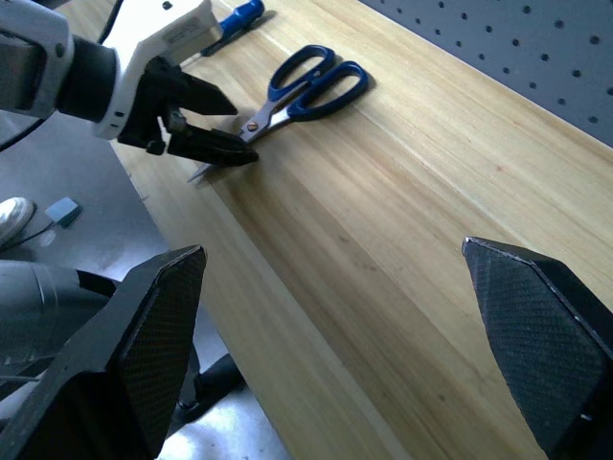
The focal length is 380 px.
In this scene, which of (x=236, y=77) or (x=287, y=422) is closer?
(x=287, y=422)

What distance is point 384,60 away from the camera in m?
0.336

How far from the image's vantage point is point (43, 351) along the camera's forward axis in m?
0.402

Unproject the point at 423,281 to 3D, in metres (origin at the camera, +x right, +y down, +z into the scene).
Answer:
(0.076, 0.032, 0.231)

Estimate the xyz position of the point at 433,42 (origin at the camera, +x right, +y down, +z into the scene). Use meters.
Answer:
(0.119, -0.167, 0.335)

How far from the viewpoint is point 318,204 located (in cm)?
27.5

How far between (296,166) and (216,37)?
0.346 feet

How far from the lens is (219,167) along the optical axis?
312 mm

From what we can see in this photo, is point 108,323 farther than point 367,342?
No

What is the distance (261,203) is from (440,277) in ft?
0.449

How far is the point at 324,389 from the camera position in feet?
0.710

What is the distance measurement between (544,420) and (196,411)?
36.53 inches

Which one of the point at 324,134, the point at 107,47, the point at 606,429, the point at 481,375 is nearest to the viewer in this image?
the point at 606,429

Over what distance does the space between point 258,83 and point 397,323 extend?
25.3 cm

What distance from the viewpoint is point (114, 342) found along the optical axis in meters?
0.061

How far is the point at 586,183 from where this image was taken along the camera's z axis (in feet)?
0.789

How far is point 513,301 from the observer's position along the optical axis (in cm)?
8.1

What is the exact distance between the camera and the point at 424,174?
0.876 feet

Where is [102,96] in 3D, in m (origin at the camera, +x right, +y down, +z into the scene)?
(-0.128, -0.087, 0.243)

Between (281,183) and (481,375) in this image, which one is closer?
(481,375)

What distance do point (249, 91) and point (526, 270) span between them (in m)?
0.323

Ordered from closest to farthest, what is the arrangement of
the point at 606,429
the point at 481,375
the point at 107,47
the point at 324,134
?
the point at 606,429 < the point at 481,375 < the point at 107,47 < the point at 324,134

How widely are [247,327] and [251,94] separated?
0.217 meters
